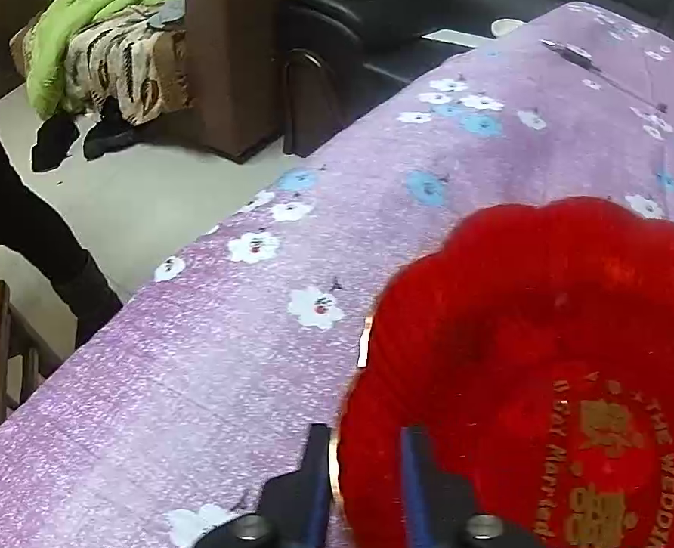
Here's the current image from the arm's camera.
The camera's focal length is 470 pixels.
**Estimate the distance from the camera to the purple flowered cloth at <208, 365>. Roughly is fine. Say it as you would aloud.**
one hundred sixty-one millimetres

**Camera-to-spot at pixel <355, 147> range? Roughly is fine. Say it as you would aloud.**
two hundred forty-eight millimetres

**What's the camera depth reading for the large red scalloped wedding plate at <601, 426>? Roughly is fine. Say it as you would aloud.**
one hundred forty-six millimetres

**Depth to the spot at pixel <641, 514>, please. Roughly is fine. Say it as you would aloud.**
one hundred twenty-five millimetres

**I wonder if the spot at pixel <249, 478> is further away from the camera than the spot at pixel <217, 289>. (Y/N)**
N

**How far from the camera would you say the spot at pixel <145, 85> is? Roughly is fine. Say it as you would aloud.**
one thousand three hundred forty-six millimetres

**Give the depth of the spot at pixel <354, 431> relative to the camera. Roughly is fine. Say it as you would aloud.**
one hundred thirteen millimetres

